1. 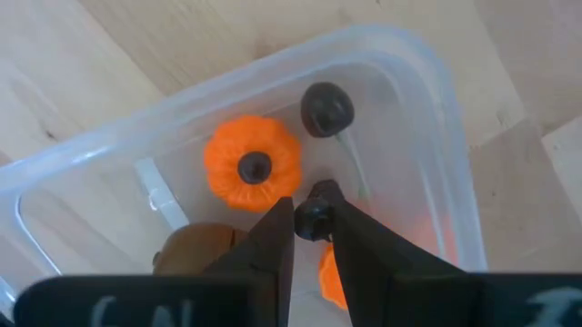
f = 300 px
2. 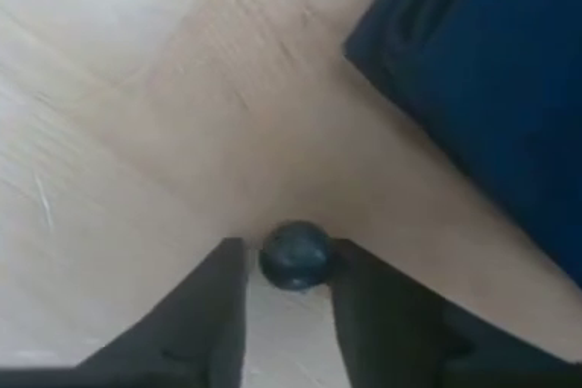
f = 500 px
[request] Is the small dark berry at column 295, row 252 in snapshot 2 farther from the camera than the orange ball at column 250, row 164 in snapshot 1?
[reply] nope
